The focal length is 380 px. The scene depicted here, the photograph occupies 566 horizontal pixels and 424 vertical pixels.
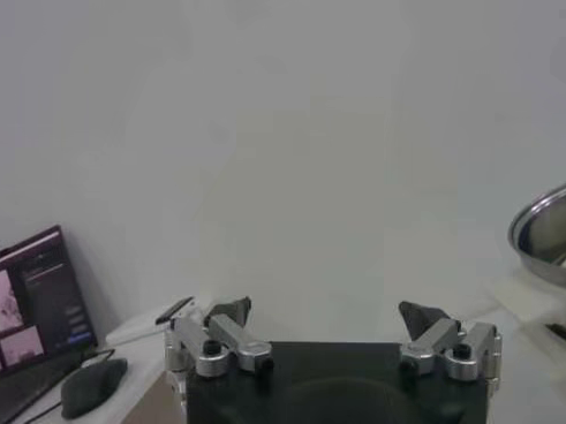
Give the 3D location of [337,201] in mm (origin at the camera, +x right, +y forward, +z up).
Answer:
(96, 661, 19)

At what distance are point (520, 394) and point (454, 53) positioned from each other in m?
0.492

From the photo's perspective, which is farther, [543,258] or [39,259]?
[39,259]

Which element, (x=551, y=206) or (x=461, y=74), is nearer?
(x=551, y=206)

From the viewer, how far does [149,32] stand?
0.686 meters

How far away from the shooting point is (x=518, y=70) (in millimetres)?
554

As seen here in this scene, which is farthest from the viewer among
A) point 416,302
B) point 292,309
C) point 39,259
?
point 39,259

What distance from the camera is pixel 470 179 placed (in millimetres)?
602

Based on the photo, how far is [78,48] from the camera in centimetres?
72.3

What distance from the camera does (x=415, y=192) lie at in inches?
24.68

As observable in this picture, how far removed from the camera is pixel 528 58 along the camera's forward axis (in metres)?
0.547

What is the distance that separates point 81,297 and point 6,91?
42.5cm

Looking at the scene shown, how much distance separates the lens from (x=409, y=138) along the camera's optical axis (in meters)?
0.613

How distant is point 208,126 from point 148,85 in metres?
0.133

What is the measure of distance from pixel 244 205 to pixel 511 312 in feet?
1.596

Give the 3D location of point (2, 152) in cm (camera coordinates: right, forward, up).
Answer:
(-55.8, 79.7, 11.8)

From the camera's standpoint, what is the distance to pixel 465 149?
0.596 meters

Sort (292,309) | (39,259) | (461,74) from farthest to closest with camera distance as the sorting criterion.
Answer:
(39,259)
(292,309)
(461,74)

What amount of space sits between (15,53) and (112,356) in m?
0.593

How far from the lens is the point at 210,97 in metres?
0.681

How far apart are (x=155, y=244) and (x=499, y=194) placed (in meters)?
0.631

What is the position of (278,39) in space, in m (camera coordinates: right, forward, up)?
(-0.007, 0.636, 0.288)
